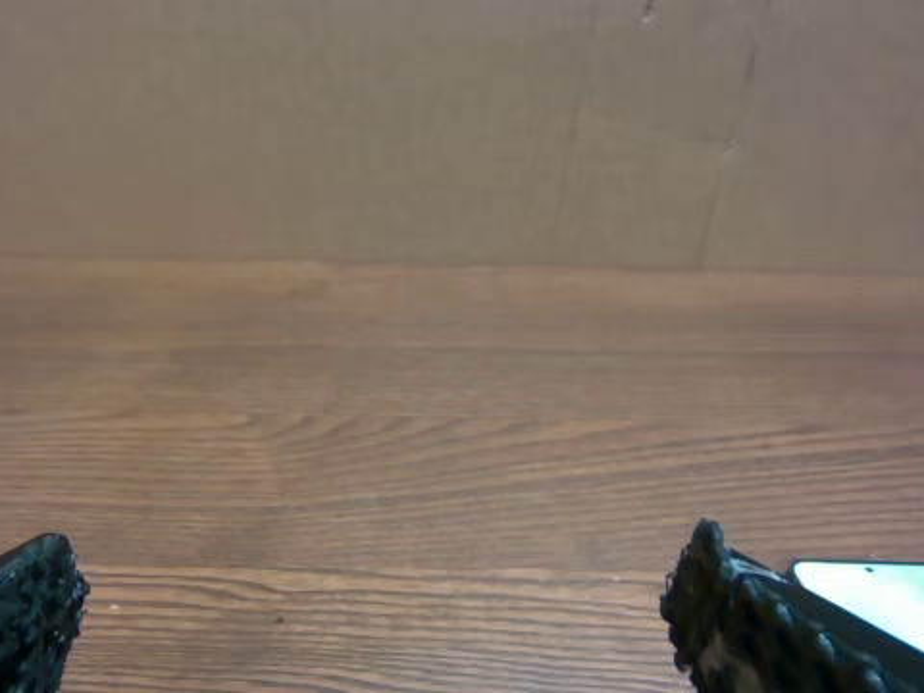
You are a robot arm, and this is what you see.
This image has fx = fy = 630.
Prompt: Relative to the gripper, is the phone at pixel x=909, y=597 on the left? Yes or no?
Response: no

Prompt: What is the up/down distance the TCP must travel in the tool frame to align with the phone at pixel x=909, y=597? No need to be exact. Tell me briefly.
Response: Estimate: 152 millimeters down.

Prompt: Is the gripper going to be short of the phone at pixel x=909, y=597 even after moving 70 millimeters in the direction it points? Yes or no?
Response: yes

